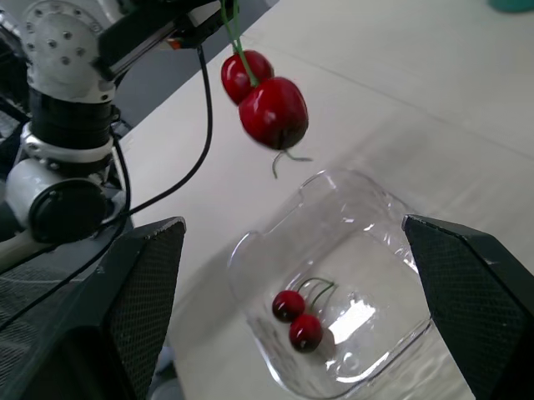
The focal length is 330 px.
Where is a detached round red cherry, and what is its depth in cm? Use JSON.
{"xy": [273, 112], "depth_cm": 13.6}
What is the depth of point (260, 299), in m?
0.34
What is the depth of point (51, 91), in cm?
23.3
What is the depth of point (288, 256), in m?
0.35
